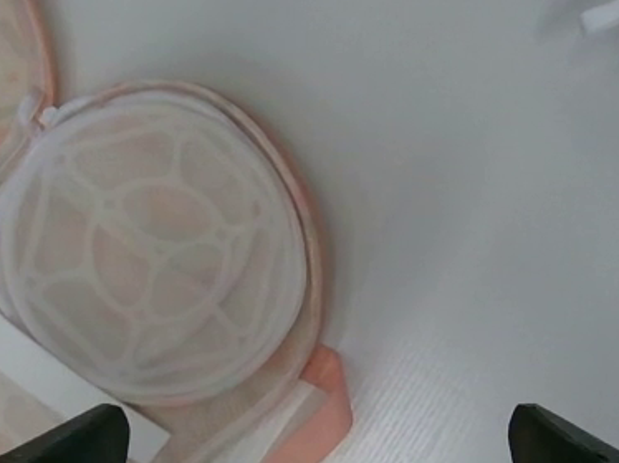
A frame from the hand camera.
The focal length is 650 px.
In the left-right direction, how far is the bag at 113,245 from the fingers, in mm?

106 mm to the left to line up with the bag at 113,245.

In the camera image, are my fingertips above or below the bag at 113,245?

The fingertips appear below the bag at 113,245 in the camera image.

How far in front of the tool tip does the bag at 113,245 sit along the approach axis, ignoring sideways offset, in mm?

Close to 162 mm.

